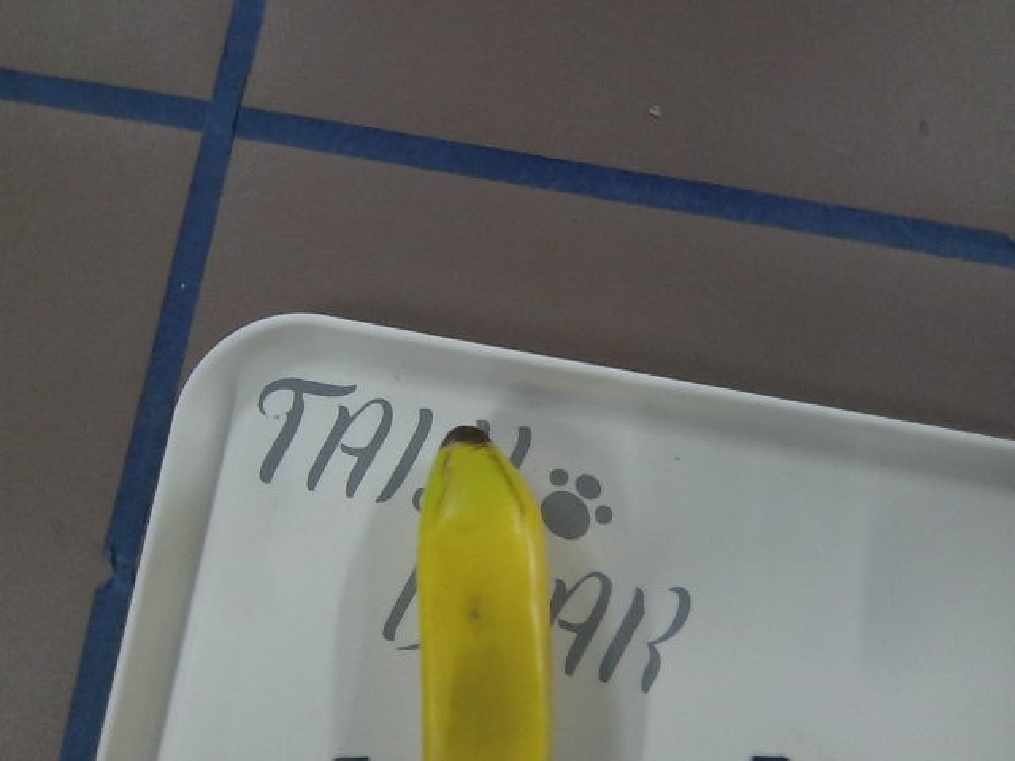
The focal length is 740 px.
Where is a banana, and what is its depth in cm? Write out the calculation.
Pixel: (481, 574)
Endpoints: (419, 596), (548, 592)
Size in the image = √((548 − 419)² + (596 − 592)²) = 129 px
True size ≈ 3.0 cm
Distance from the camera = focal length × true size ÷ size in the image = 740 × 3.0 ÷ 129 = 17.2 cm
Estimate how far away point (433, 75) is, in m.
0.22
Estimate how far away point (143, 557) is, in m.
0.20
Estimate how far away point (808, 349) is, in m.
0.21
